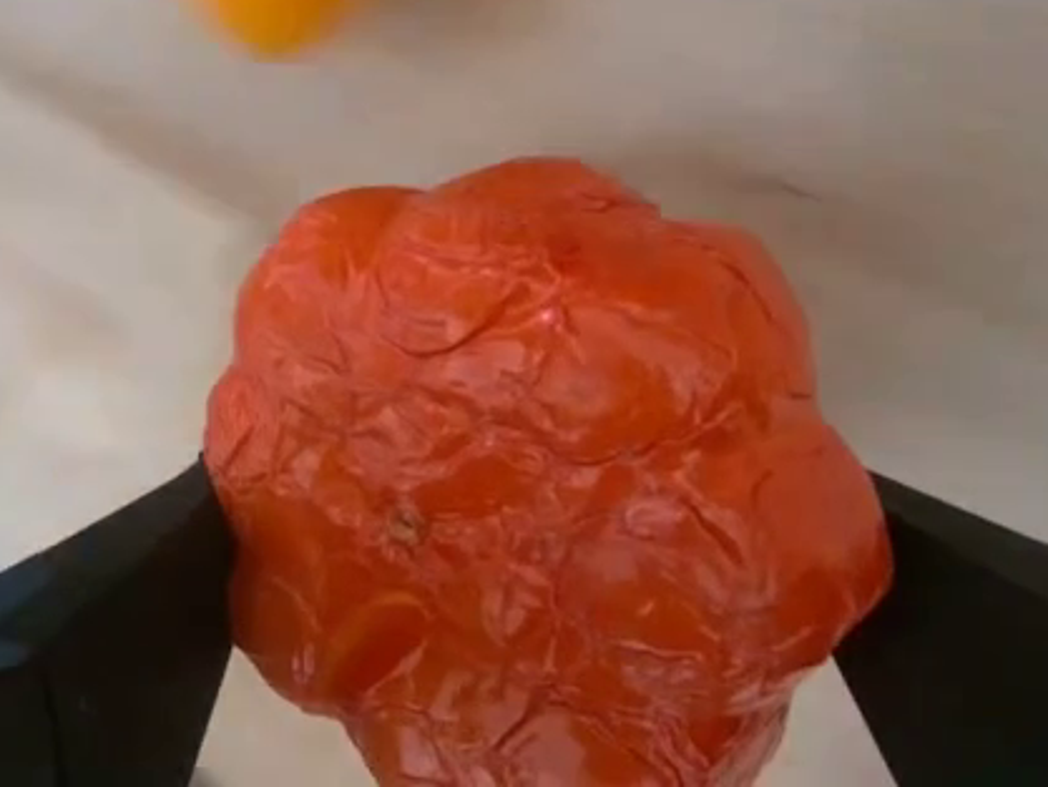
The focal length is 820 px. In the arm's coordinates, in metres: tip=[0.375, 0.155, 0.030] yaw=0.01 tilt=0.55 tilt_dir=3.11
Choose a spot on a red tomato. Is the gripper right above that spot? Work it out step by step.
Red tomato: at (534, 473)
Where the gripper would land: (529, 481)
Gap right in the picture ~ 0.013 m
Gap up in the picture ~ 0.017 m
Picture right, in the arm's axes = (cos(yaw), sin(yaw)) = (cos(0.01), sin(0.01)) = (1.000, 0.010)
Picture up, in the arm's axes = (-sin(yaw), cos(yaw)) = (-0.010, 1.000)
Move = gap right * picture right + gap up * picture up = 0.013 * (1.000, 0.010) + 0.017 * (-0.010, 1.000) = (0.013, 0.017) m
New position = tip + move = (0.375, 0.155) + (0.013, 0.017) = (0.388, 0.172) m
Length of the move = sqrt(0.013**2 + 0.017**2) = 0.021 m
Lined up (within 0.02 m)? 0.021 >= 0.02, so no
